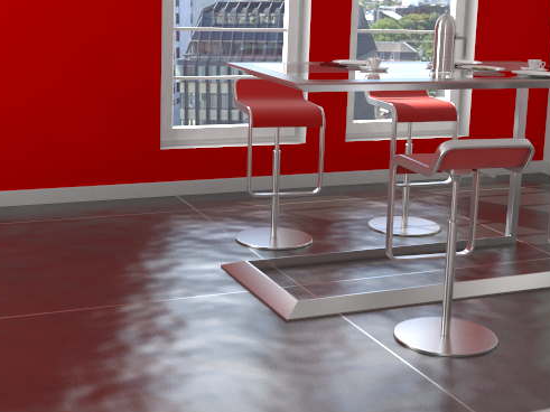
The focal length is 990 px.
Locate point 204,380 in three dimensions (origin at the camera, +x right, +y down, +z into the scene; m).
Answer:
(-0.25, 0.62, 3.58)

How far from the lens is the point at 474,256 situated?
5.19 m

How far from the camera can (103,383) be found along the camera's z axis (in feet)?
11.6

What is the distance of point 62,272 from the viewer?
473 cm

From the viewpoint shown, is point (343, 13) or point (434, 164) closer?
point (434, 164)

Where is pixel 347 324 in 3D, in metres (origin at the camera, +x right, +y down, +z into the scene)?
(0.30, 0.49, 4.16)

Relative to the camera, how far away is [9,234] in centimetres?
534

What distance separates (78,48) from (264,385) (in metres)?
3.03

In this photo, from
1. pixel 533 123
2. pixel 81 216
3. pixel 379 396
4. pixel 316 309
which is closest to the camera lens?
pixel 379 396

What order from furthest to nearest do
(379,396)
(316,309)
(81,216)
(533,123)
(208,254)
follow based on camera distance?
(533,123) → (81,216) → (208,254) → (316,309) → (379,396)

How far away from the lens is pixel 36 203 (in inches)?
236

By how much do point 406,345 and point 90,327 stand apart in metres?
1.26

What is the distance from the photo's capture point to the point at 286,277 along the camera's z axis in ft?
15.6

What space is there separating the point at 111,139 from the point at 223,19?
1055 mm

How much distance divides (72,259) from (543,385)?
7.91 feet

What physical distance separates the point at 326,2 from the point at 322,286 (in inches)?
97.5

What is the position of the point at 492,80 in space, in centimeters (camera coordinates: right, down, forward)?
(96, -55, 431)

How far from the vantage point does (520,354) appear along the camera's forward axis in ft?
12.8

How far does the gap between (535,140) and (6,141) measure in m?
3.84

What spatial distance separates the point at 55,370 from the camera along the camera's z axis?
11.9 feet

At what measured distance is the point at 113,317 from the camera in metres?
4.17

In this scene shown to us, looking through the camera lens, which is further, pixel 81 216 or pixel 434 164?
pixel 81 216

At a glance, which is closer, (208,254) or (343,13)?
(208,254)
